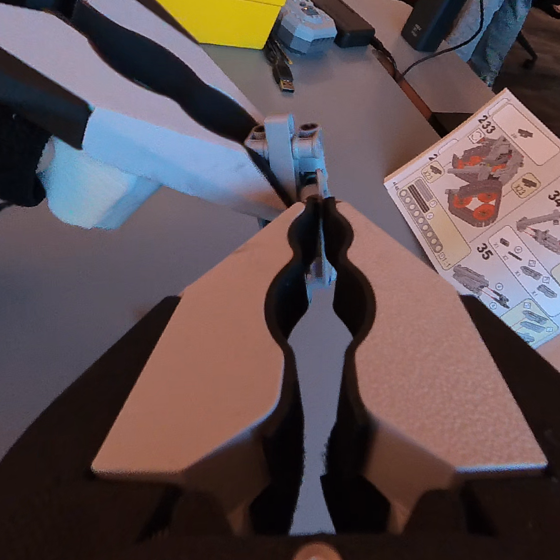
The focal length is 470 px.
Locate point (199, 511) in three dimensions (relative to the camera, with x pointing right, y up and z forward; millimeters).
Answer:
(-9, -28, 63)

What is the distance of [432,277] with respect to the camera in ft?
0.322

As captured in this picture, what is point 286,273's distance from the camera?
0.103 meters

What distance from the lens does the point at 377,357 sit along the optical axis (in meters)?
0.081

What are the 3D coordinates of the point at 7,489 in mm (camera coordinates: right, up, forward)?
(-35, -27, 68)

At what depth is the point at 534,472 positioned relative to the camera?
6.3 centimetres

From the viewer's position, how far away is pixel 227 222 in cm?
32.2

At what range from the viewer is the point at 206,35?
428 millimetres

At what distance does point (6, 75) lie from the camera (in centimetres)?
11.9

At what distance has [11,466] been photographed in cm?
7.1

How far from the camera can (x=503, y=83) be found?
2.513 metres
